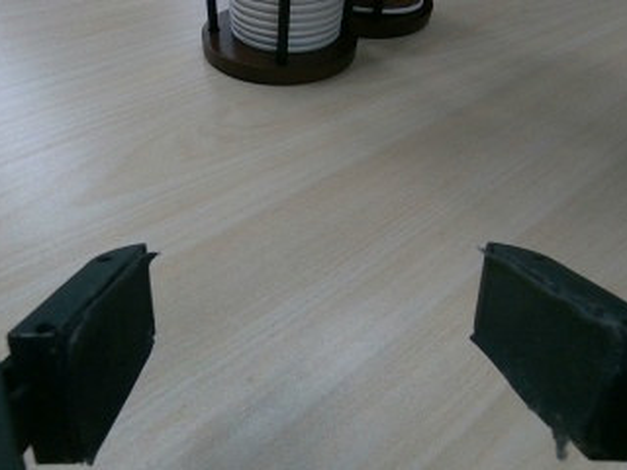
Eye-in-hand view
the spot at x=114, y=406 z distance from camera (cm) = 8
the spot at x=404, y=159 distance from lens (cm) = 22
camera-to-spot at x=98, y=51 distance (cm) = 28
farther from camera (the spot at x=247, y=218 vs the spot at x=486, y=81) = spot at x=486, y=81
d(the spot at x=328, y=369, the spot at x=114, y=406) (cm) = 8
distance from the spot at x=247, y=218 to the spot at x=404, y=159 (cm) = 9
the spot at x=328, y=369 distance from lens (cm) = 14
